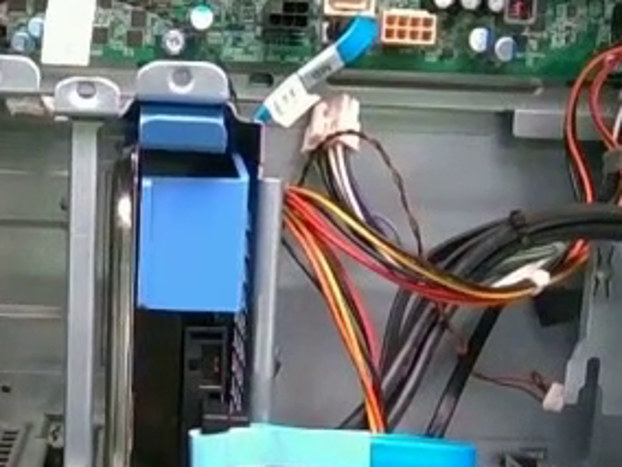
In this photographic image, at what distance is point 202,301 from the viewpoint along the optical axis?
173mm

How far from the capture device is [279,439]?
0.173 m

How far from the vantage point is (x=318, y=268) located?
0.271m

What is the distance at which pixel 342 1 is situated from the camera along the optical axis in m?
0.309

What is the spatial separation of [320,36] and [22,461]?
0.587 ft

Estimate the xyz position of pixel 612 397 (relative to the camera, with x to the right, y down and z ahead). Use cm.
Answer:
(9.9, 5.5, 30.6)

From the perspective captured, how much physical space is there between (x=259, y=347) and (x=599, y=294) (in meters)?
0.155

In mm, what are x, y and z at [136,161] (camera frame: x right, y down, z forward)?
(-35, -14, 171)

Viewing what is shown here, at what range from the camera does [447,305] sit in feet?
0.967

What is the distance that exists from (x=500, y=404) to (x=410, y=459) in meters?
0.192

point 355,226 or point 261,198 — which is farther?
point 355,226

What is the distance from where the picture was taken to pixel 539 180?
1.151 ft

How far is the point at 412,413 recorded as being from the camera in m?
0.348

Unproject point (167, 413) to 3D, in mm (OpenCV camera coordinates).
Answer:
(-30, 38, 178)

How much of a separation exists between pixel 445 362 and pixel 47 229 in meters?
0.163

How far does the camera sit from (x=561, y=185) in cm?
35.3

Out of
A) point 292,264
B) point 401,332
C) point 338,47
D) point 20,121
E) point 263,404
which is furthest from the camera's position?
point 292,264

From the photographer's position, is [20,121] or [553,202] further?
[553,202]

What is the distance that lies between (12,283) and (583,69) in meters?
0.219

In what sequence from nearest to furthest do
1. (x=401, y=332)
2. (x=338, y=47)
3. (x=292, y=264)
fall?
(x=338, y=47), (x=401, y=332), (x=292, y=264)

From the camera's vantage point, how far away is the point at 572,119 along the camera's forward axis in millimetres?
324

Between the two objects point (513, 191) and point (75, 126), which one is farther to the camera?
point (513, 191)

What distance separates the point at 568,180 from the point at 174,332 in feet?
0.724
